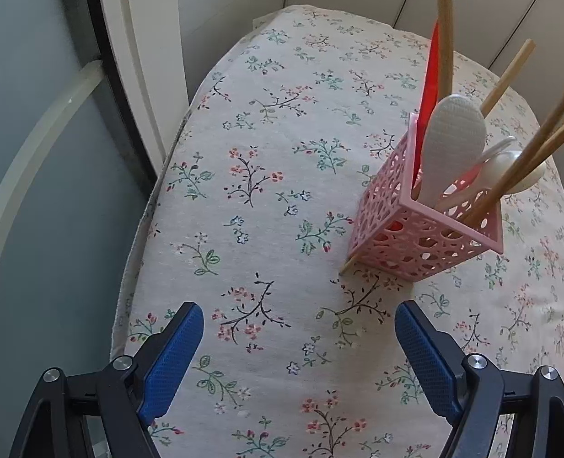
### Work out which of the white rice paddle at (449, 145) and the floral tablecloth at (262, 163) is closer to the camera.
That's the white rice paddle.

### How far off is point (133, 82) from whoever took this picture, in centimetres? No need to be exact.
It's 14 cm away.

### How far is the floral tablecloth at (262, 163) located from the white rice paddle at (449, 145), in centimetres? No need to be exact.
It's about 16 cm.

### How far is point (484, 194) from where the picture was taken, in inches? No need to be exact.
About 6 in.

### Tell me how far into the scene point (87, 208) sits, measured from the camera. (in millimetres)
Depth: 159 mm.

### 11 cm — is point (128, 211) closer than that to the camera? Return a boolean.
False

